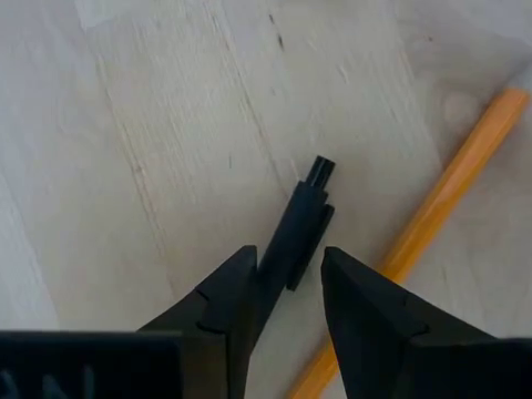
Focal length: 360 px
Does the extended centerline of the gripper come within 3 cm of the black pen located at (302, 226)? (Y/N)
Y
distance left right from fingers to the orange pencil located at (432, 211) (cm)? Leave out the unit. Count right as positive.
4.1
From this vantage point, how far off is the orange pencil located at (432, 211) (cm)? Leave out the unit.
10.5
